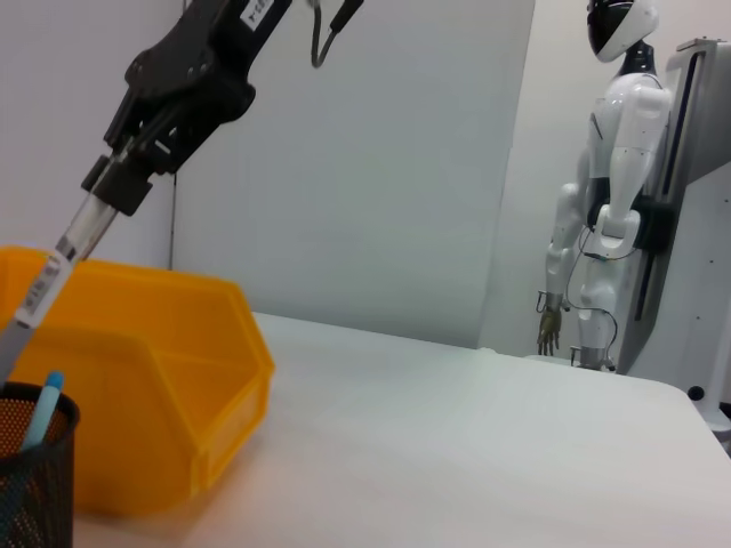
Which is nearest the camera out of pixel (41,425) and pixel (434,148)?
pixel (41,425)
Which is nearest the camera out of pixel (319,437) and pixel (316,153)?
pixel (319,437)
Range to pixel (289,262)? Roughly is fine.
84 cm
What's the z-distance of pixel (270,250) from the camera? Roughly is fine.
85 cm
